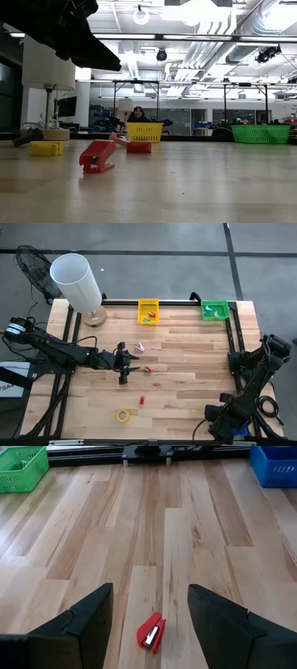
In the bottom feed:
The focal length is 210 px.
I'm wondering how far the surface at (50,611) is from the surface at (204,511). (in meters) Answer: That's roughly 0.306 m.
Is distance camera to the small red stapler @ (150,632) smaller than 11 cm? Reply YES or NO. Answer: NO
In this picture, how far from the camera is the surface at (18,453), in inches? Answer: Roughly 21.1 in.
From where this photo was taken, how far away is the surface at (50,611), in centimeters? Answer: Estimated at 25.9 cm.
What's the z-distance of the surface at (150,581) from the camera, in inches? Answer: Close to 11.3 in.
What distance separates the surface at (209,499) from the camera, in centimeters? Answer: Looks like 42.0 cm.
